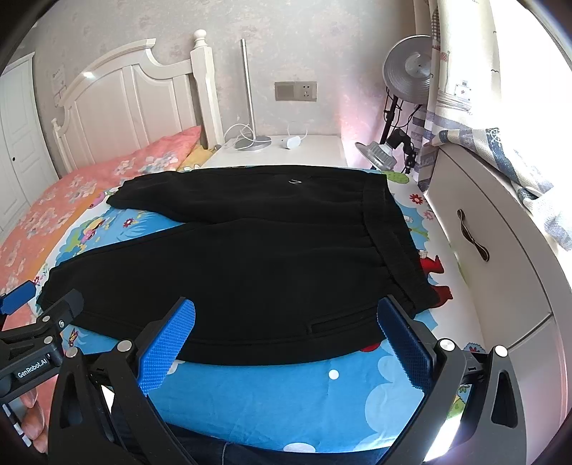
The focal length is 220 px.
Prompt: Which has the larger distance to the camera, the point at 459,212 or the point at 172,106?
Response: The point at 172,106

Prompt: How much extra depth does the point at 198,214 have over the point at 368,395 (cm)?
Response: 21.6 cm

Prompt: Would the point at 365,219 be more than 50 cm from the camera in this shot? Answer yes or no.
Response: No

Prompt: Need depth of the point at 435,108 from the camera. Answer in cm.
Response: 43.5 cm

